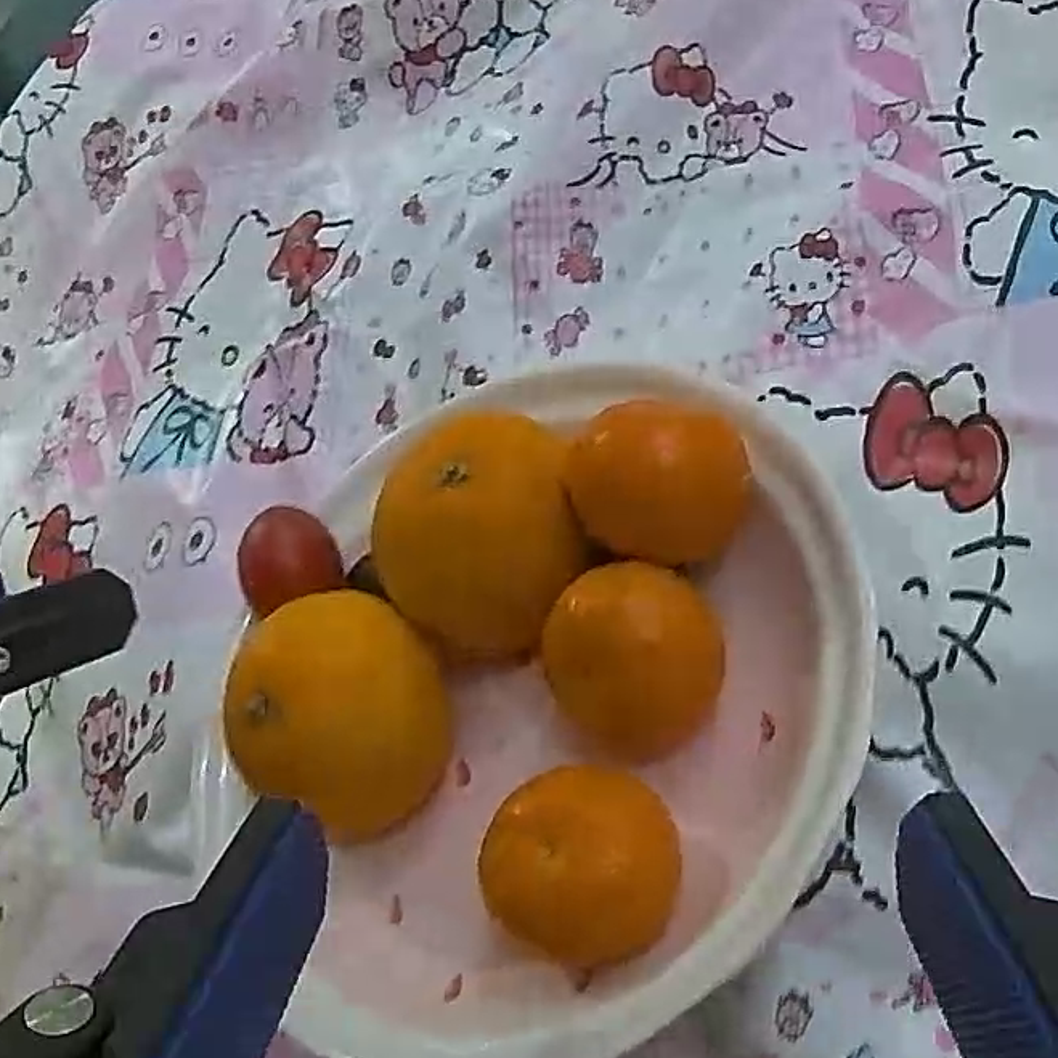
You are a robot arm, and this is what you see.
Give me the width of the large orange at (333, 695), please. I need it in centimetres.
6 cm

Please give distance of the pink plate at (413, 992) from the large orange at (333, 695). I need it in centimetres.
8 cm

